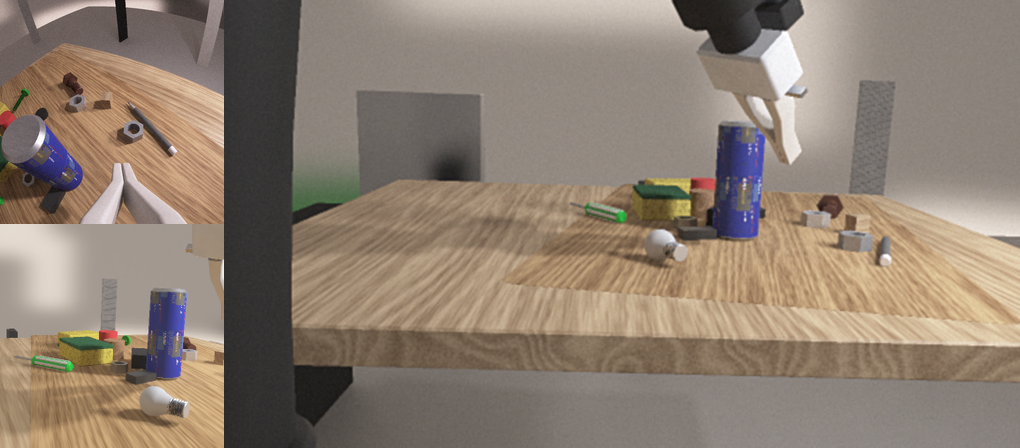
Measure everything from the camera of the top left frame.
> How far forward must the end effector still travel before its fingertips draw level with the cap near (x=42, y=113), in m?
0.184 meters.
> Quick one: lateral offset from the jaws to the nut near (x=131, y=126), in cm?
2.9 centimeters to the right.
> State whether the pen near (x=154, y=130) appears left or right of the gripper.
Right.
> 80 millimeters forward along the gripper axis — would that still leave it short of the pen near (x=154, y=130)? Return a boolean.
True
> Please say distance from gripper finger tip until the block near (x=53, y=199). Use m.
0.142 meters.
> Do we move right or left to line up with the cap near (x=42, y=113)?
Left.
